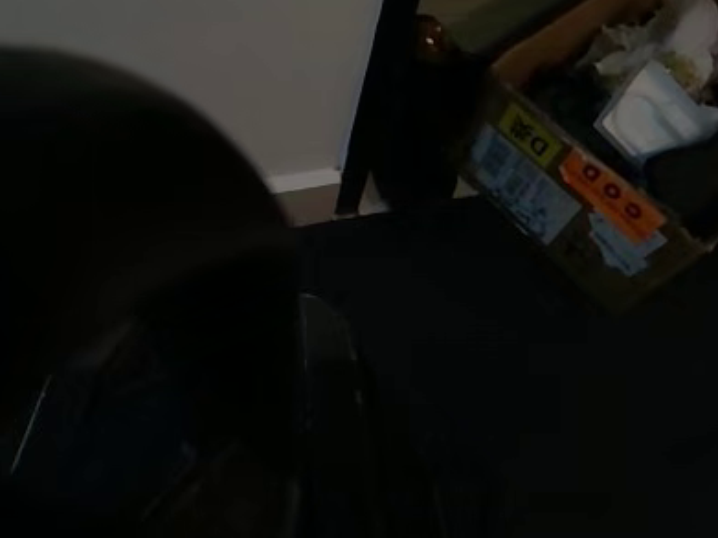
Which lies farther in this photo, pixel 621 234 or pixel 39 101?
pixel 621 234

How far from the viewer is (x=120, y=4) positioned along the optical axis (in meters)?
0.516

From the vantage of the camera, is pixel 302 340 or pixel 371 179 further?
pixel 371 179

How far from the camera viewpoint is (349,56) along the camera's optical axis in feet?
2.124

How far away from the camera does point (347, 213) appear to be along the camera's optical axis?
33.97 inches

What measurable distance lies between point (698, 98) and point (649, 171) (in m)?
0.161

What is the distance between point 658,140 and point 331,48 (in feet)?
1.237

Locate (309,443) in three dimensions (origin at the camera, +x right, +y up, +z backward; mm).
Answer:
(-5, -16, -68)

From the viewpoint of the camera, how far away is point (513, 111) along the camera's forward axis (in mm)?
790

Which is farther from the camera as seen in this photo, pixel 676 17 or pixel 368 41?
pixel 676 17

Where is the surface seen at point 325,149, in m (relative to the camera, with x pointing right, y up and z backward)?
(-0.034, 0.122, -0.753)

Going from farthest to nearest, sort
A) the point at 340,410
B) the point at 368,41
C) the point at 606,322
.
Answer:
the point at 606,322 → the point at 368,41 → the point at 340,410

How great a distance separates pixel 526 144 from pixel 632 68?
0.173 metres

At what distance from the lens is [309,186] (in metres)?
0.789

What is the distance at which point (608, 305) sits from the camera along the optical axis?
850mm

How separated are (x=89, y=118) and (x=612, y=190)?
28.89 inches

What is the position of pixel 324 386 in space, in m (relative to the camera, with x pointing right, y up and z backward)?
(-0.004, -0.011, -0.074)

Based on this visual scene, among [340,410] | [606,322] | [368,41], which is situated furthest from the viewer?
[606,322]

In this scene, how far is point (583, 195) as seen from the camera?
0.785 metres

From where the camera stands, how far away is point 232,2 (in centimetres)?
55.0

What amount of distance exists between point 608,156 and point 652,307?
193mm

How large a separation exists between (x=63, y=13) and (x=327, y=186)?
35.6cm

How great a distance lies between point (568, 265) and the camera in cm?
85.6
